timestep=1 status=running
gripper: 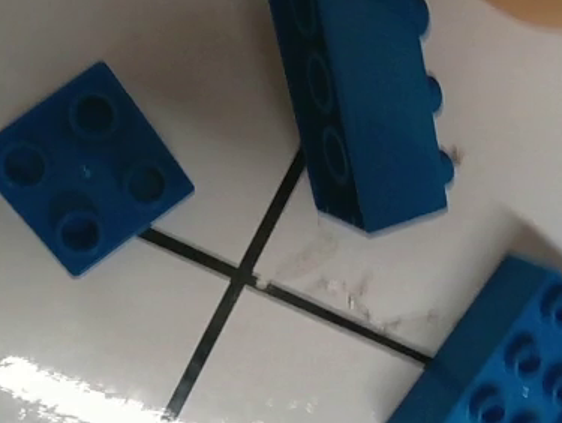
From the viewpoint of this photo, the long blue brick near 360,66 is 0.116 m away.
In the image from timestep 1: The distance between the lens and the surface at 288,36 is 0.135 m.
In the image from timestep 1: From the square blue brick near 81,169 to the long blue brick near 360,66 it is 0.058 m.
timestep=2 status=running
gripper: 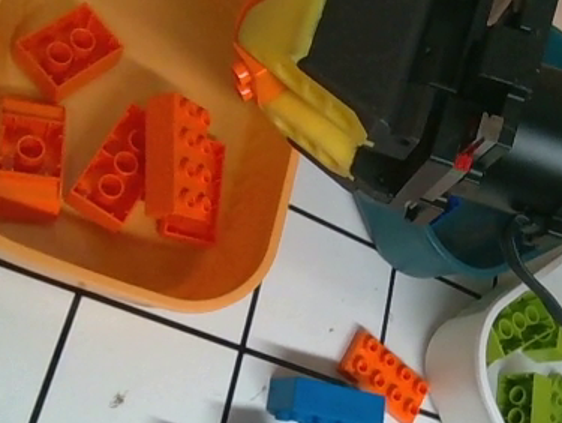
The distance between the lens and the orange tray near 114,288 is 0.253 m.
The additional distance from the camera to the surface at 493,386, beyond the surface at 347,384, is 0.065 m.
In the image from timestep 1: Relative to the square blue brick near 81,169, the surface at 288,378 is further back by 0.041 m.
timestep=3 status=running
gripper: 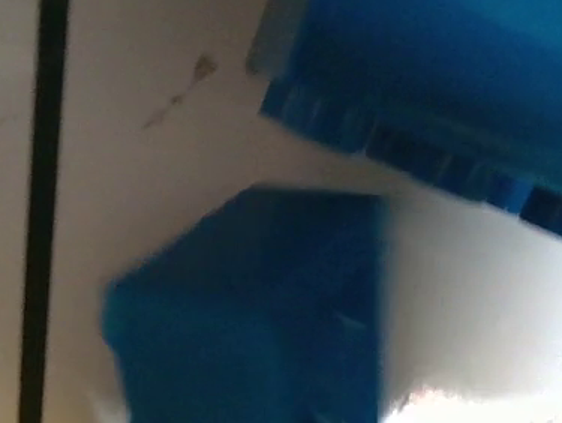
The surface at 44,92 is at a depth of 0.080 m.
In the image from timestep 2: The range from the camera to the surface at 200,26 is 0.392 m.
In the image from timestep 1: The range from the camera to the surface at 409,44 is 0.118 m.
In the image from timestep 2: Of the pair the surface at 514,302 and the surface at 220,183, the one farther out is the surface at 514,302.
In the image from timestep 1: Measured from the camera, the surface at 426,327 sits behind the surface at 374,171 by 0.046 m.
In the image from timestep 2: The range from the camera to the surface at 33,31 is 0.332 m.
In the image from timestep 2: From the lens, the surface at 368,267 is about 0.411 m away.
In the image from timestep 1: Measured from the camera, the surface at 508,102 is 0.162 m away.
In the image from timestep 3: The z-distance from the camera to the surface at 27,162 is 0.082 m.
